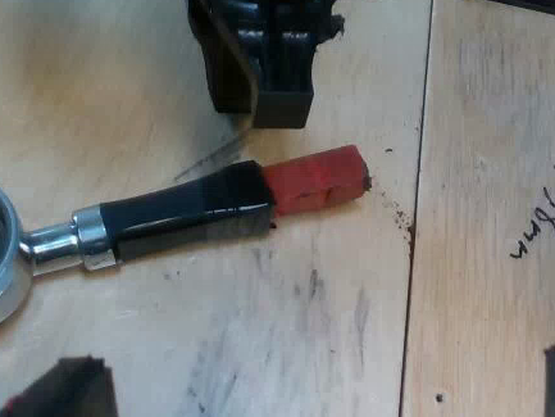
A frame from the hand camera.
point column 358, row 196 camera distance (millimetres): 361
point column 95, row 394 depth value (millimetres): 109
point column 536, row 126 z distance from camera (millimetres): 415
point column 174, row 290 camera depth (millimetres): 335
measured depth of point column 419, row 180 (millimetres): 385
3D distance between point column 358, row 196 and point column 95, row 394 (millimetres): 262
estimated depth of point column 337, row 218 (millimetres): 366
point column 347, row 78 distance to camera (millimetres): 416
